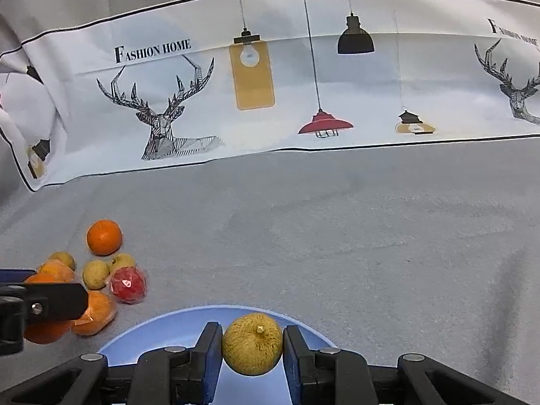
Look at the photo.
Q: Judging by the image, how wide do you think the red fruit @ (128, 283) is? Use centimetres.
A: Something like 3.2 centimetres.
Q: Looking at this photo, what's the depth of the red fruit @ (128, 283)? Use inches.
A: Around 12.2 inches.
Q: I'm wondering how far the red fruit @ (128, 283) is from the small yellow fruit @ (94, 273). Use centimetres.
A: Looks like 4.5 centimetres.
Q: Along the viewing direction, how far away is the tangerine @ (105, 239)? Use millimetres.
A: It's roughly 365 millimetres from the lens.
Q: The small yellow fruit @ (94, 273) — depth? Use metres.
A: 0.329 metres from the camera.
